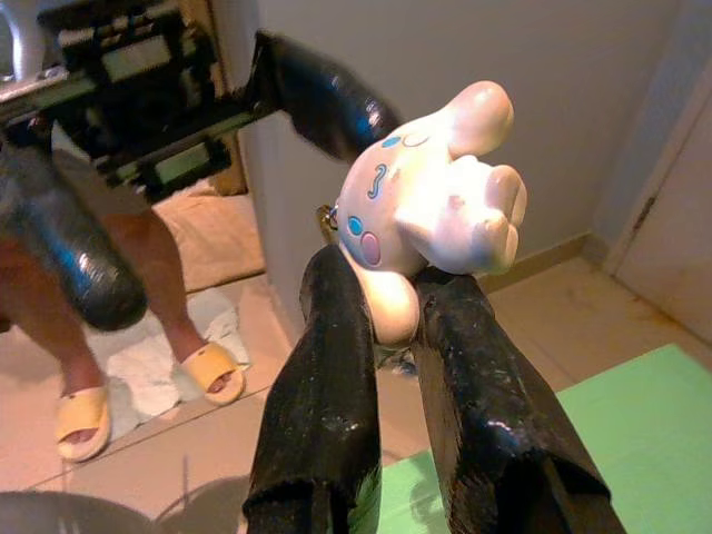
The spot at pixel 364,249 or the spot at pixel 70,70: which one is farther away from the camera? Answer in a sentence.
Of the spot at pixel 364,249 and the spot at pixel 70,70, the one sitting further away is the spot at pixel 70,70.

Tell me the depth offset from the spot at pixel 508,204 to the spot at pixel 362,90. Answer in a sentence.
Taking the spot at pixel 508,204 as the reference, the spot at pixel 362,90 is farther away by 0.044 m.

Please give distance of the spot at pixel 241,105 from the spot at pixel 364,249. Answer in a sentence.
A straight line from the spot at pixel 241,105 to the spot at pixel 364,249 would be 0.095 m long.

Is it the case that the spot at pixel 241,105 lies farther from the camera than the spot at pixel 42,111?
yes

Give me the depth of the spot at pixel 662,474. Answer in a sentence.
Measured from the camera, the spot at pixel 662,474 is 0.413 m away.

